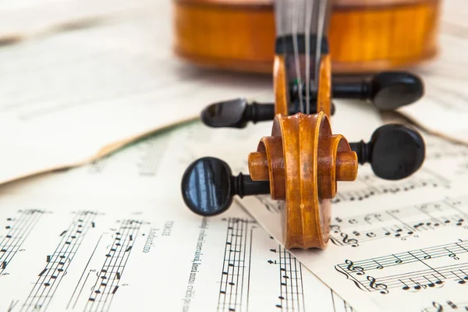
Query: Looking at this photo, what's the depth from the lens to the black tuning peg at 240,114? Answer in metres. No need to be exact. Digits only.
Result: 0.35
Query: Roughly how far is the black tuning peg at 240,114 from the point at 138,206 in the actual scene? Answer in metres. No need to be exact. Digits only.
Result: 0.07
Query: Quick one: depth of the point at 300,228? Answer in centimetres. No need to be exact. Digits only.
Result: 30
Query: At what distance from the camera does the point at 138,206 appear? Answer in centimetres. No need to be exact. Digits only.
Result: 37
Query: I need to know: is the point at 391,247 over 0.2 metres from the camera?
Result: yes
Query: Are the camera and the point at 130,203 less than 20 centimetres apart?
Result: no
